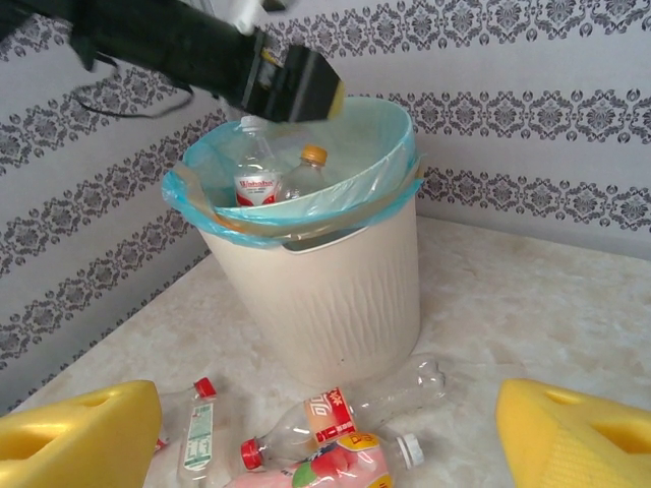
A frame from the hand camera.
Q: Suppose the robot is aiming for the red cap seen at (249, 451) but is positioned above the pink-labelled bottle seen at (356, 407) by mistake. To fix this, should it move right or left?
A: left
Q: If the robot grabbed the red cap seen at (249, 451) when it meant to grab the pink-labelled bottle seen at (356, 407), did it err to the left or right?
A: left
